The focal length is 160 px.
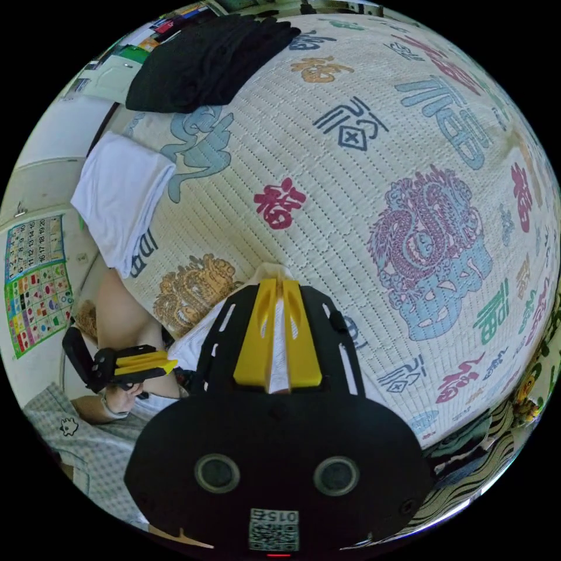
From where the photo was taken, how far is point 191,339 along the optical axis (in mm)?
168

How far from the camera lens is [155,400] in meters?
0.215
